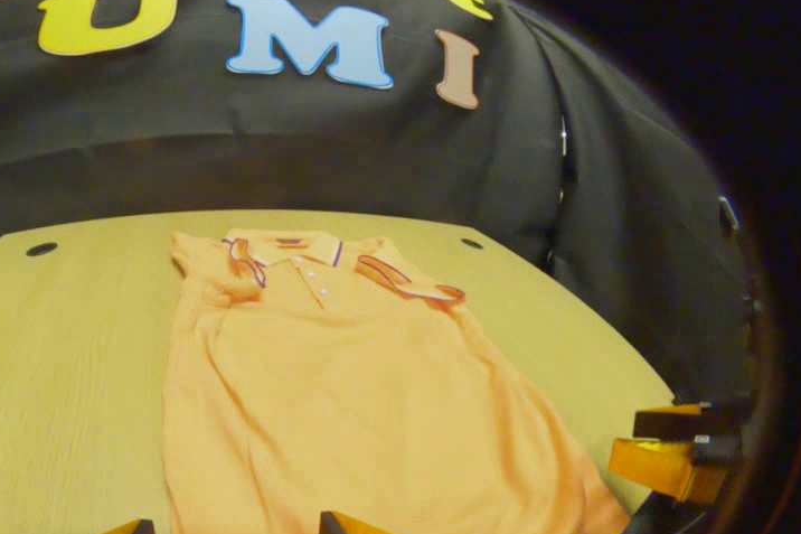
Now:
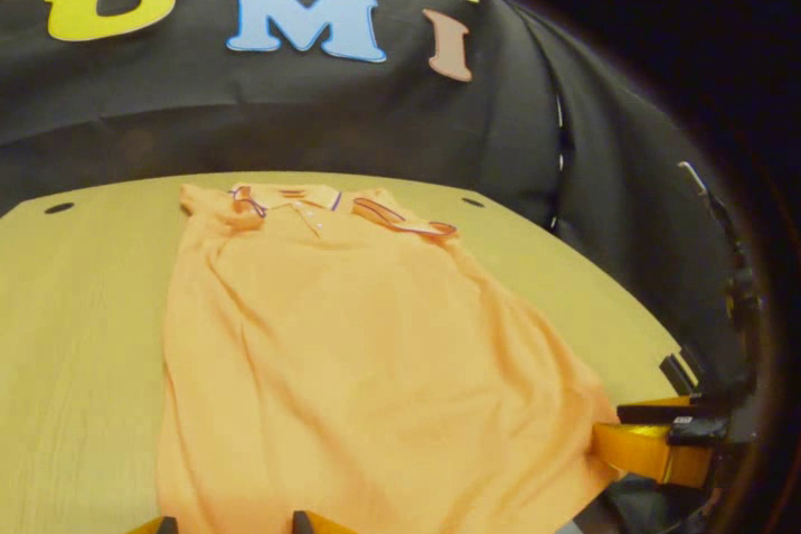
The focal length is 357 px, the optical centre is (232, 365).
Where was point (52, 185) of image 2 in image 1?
[36, 217]
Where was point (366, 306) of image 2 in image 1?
[373, 403]
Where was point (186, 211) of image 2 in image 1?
[179, 268]
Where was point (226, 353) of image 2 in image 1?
[229, 470]
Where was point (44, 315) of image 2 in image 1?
[28, 404]
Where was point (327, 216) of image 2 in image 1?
[328, 275]
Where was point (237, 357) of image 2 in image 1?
[241, 476]
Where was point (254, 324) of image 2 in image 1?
[257, 432]
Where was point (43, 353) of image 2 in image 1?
[32, 457]
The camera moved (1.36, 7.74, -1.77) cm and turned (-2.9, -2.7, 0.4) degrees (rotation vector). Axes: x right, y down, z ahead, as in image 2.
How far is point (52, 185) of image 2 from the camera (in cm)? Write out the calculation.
Same point in image 1: (36, 217)
Lens distortion: too large to triangulate
Estimated depth ≈ 68.3 cm
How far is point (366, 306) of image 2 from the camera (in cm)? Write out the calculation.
Same point in image 1: (373, 403)
Lens distortion: too large to triangulate
Estimated depth ≈ 28.5 cm
